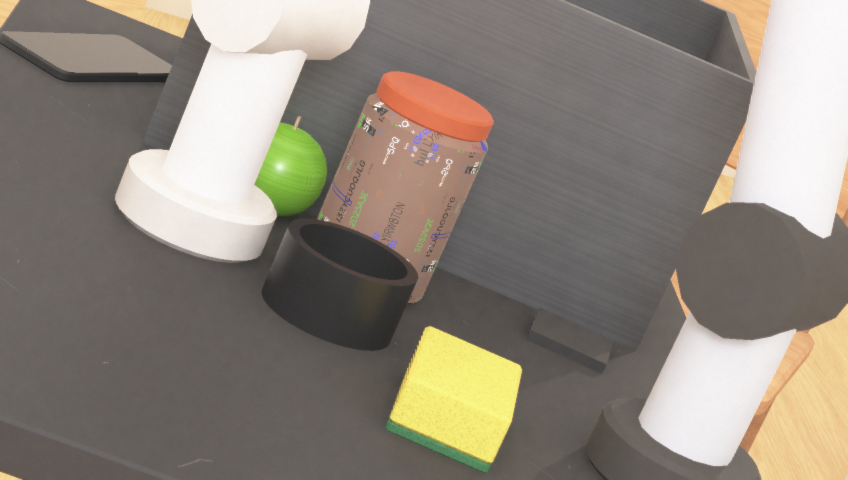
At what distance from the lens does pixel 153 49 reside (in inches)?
72.99

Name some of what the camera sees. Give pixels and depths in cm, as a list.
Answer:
- jar (409, 168): 144.5 cm

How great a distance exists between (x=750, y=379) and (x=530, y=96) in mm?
333

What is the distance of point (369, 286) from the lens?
1367 millimetres

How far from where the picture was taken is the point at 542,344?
1.539 m

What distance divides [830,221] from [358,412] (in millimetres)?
310

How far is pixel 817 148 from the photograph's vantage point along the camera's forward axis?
1.293m

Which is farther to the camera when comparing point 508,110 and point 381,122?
point 508,110

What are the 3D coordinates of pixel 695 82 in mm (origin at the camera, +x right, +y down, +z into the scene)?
(196, -114, 1559)

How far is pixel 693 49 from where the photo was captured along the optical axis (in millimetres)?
1846

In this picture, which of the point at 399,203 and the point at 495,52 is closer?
the point at 399,203

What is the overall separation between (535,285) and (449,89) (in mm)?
185

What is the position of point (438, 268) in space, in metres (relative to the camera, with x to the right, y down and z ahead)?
(0.011, 0.021, 1.610)

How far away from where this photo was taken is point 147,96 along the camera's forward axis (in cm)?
171.7

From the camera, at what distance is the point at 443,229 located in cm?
147.7

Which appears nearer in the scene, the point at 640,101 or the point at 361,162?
the point at 361,162

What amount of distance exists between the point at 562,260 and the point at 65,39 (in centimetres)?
45.1

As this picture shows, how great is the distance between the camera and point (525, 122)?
157.7 cm
